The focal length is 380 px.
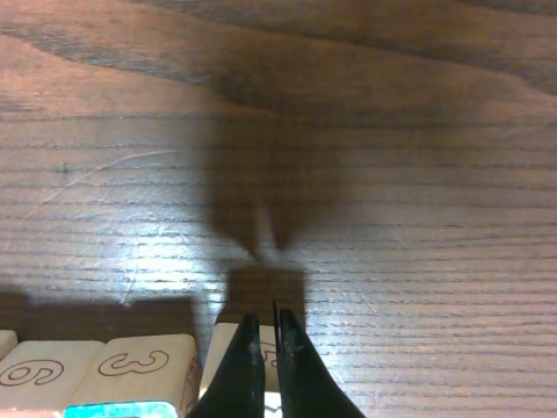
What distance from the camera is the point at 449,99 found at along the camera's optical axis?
10.7cm

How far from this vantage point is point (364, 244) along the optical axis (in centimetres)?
11.7

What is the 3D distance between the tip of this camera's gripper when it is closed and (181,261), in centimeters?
3.8

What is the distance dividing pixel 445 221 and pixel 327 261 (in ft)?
0.12

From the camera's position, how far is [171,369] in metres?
0.10

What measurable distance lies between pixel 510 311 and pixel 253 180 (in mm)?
93

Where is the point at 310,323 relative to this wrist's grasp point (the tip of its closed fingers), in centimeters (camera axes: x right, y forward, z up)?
(1.5, 2.8, -0.3)

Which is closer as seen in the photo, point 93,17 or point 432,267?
point 93,17

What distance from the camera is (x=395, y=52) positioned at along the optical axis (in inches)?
4.08

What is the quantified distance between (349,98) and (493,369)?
0.10m

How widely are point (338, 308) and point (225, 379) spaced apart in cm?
6.4

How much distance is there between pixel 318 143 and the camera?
4.29 inches

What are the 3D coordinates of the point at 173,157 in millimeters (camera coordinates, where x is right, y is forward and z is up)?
(-31, 108, 15)

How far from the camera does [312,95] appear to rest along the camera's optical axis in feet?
0.35

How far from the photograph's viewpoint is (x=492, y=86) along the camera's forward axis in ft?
0.35

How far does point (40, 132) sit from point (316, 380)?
0.10 metres

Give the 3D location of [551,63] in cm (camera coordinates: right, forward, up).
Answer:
(7.5, 10.6, 4.0)

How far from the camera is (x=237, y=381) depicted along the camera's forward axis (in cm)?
6.3

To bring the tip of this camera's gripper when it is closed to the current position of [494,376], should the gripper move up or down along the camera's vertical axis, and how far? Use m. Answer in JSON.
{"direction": "down", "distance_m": 0.022}

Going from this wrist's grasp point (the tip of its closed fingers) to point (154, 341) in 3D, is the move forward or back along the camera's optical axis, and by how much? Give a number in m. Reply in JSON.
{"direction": "forward", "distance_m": 0.023}

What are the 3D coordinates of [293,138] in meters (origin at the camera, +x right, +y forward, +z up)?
(0.004, 0.108, 0.020)

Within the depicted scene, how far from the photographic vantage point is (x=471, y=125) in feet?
0.36
